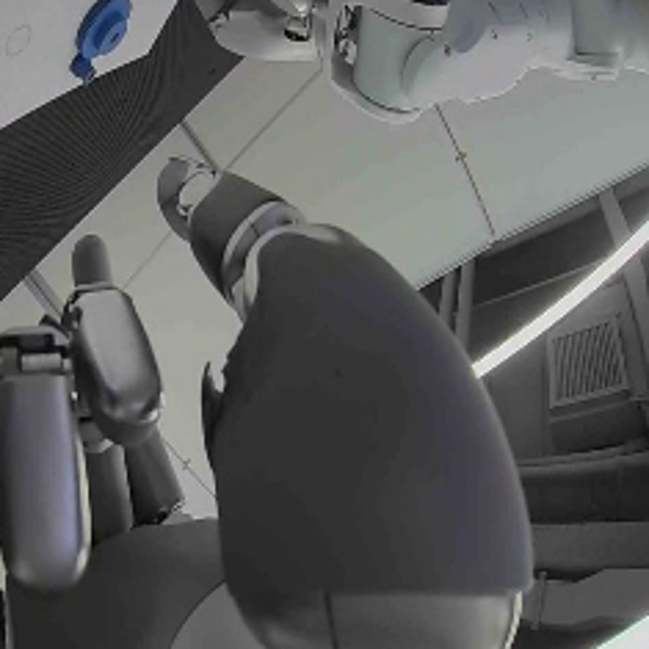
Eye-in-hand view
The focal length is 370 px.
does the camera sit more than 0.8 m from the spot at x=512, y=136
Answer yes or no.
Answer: yes
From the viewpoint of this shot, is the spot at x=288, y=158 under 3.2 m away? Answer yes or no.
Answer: yes
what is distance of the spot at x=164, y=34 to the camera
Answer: 0.43 m
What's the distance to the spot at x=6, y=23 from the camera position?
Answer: 0.14 m
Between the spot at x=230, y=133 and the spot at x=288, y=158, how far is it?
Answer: 0.27 m
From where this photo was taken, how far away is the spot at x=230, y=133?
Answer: 1.50 m
